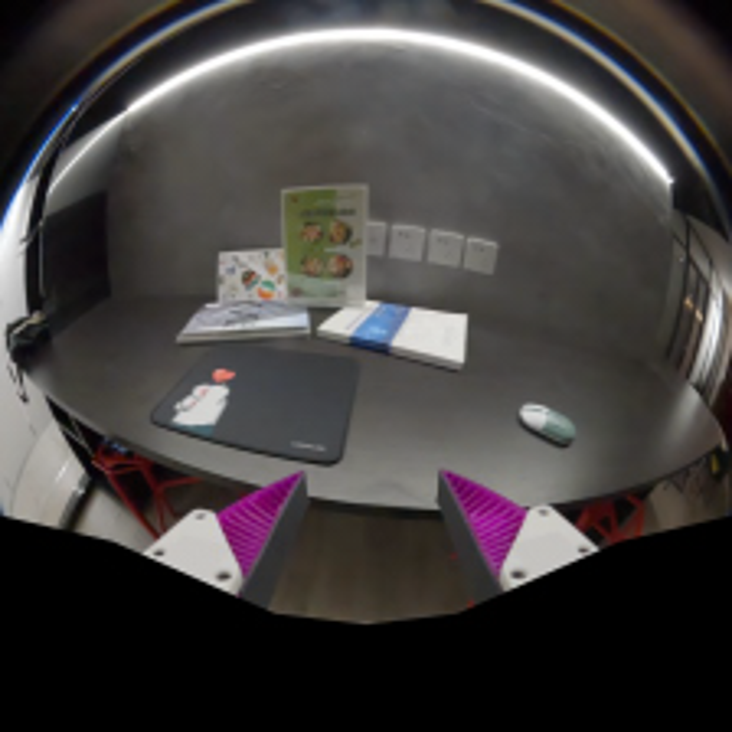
depth at the surface at <416, 380> (mm) = 490
depth reading for the small grey mouse (mm) = 372
black mouse mat pixel = <272, 406>
the surface at <142, 465> ↔ the surface at <214, 501> distance (mm) = 541
can see the blue-and-white booklet = yes
distance camera to the upright green leaflet display (mm) = 641
